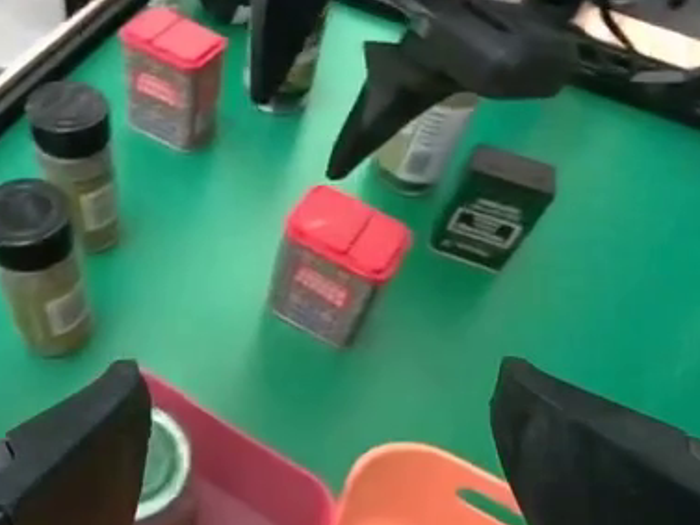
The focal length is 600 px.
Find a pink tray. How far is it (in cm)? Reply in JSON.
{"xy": [264, 520], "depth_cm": 31.5}
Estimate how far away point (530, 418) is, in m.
0.090
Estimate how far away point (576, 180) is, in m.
0.516
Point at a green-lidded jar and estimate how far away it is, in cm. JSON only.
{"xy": [166, 514], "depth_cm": 22.1}
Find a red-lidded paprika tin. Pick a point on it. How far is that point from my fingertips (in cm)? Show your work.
Where the fingertips would meet: pixel (319, 392), depth ≈ 11.0 cm
Red-lidded paprika tin: pixel (173, 49), depth ≈ 41.2 cm
Forward = object depth - fingertip depth = 41.2 - 11.0 = 30.2 cm
Right of the fingertips ≈ -7.2 cm
Down from the fingertips ≈ -18.3 cm
Distance = √(forward² + right² + down²) = √(30.2² + (-7.2)² + (-18.3)²) = 36.0 cm
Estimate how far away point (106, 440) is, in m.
0.082
